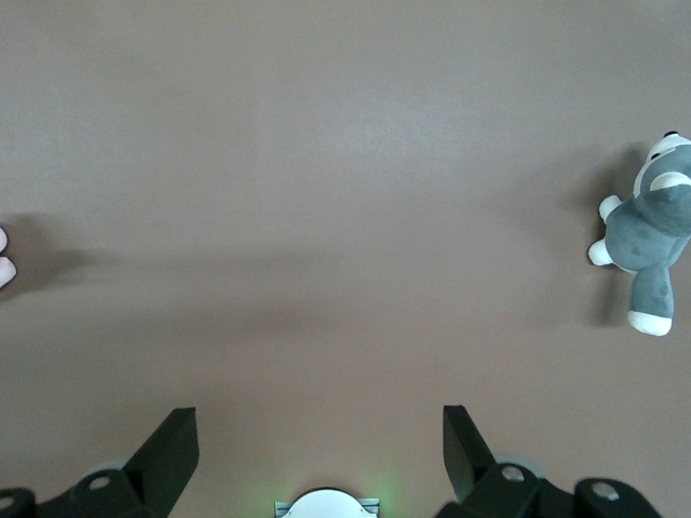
| the grey-and-white plush at (647, 232) depth (from camera) (mm) | 578 |
| the spot at (527, 447) range from camera (mm) | 736 |
| measured depth of the spot at (188, 233) (mm) | 644 |
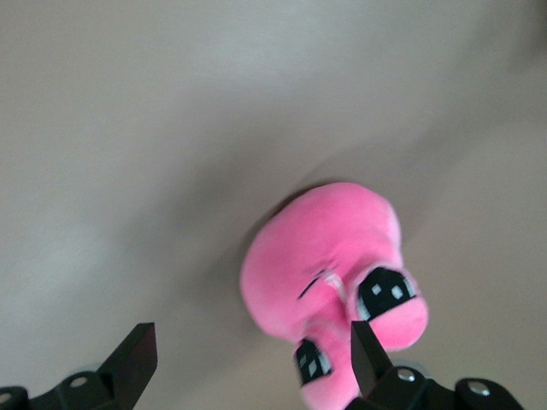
| the toy at (320, 248) depth (from camera) (mm) | 287 |
| the spot at (222, 25) range from camera (mm) | 334 |
| measured depth of the spot at (340, 125) (mm) | 378 |
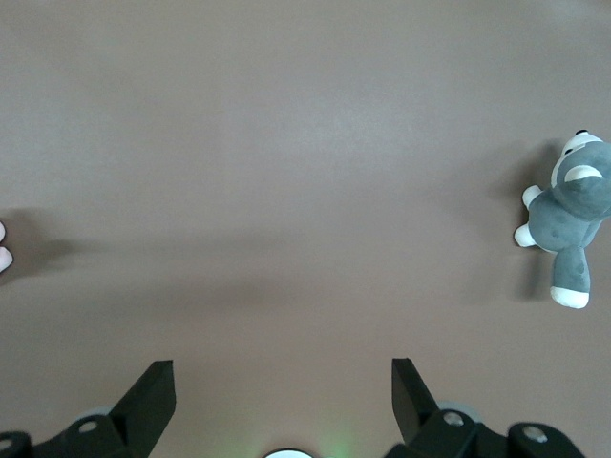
| the grey plush at (568, 219) depth (from camera) (mm) | 582 |
| the spot at (311, 152) range from camera (mm) | 643 |
| measured depth of the spot at (8, 329) (mm) | 667 |
